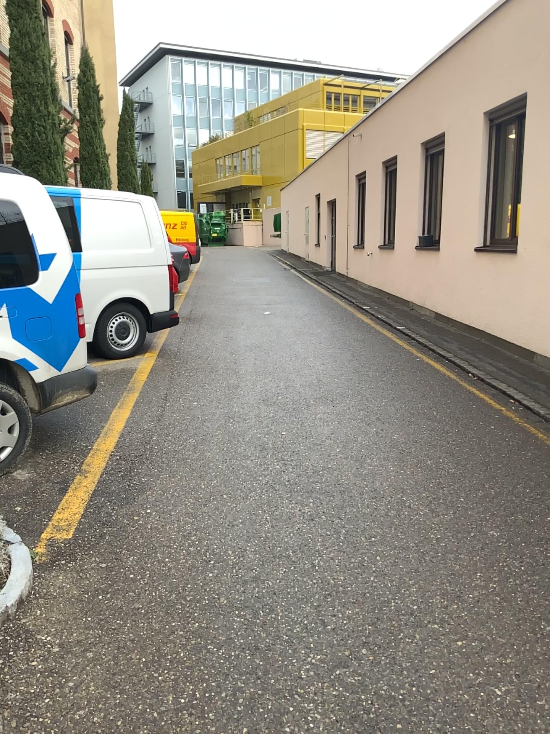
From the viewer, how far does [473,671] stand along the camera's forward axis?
2.16m

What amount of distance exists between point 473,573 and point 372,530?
1.81 ft

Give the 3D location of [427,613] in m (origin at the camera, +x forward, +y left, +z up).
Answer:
(2.46, -0.62, -1.03)

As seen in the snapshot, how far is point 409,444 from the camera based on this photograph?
4.41 m

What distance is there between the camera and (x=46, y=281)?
12.8ft

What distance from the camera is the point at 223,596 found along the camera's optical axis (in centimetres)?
256

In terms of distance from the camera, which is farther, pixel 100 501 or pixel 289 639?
pixel 100 501

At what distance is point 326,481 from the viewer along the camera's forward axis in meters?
3.73

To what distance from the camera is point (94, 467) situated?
384 centimetres

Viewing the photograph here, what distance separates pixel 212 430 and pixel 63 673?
2509 millimetres

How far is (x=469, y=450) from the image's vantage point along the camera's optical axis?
4.34 metres

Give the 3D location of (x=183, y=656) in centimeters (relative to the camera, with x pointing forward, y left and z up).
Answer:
(221, 33, -108)

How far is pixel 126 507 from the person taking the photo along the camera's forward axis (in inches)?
132

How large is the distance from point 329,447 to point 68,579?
2113 mm

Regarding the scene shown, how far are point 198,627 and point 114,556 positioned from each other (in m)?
0.67

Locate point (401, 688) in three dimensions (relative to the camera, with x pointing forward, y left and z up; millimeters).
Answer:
(2072, -433, -1120)

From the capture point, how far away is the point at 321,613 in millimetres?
2455

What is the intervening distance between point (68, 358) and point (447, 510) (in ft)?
8.35

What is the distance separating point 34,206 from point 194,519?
2.18 meters
